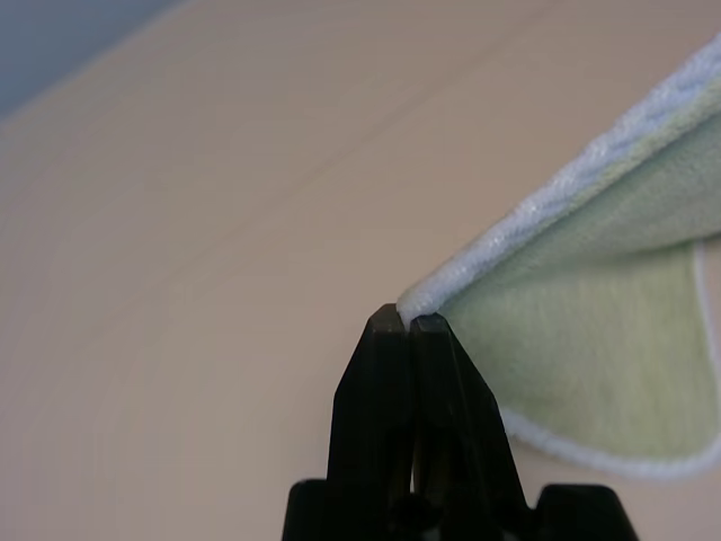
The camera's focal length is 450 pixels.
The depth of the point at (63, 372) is 38.4 cm.
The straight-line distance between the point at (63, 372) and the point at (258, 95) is 34.4 cm.
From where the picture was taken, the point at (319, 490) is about 6.2 cm away.
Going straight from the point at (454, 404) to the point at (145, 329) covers 36.1 cm.
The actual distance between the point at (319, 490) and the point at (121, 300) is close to 40.5 cm.
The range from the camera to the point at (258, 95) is 50.6 cm.
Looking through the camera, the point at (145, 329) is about 37.9 cm away.
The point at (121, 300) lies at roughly 40.7 cm from the camera.
